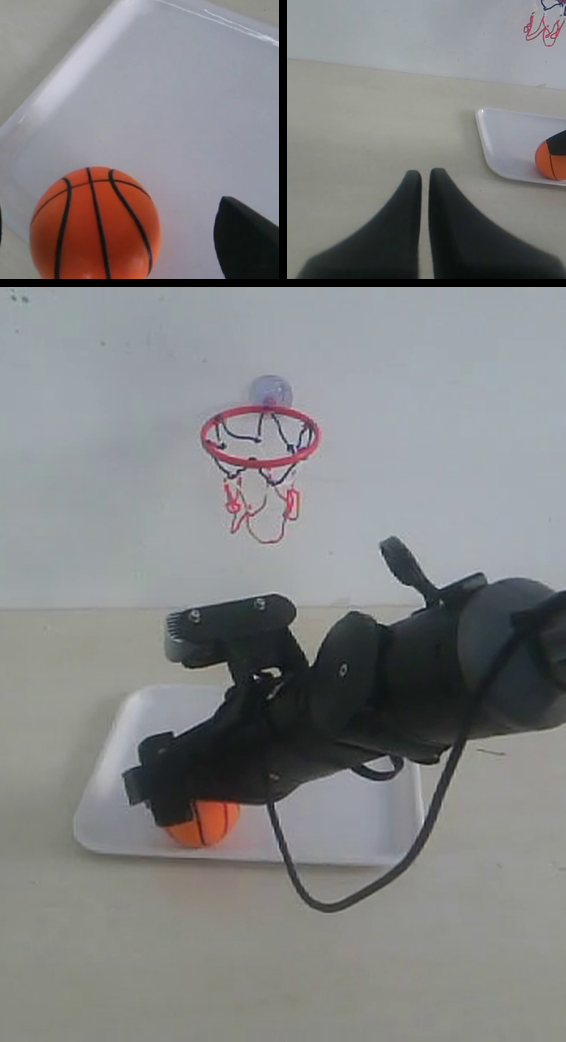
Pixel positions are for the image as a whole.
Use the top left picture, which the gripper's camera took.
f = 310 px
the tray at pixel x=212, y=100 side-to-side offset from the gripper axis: Right by 63 millimeters.
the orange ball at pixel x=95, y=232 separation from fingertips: 8 millimeters.
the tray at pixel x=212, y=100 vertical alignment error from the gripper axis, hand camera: Up by 27 millimeters.
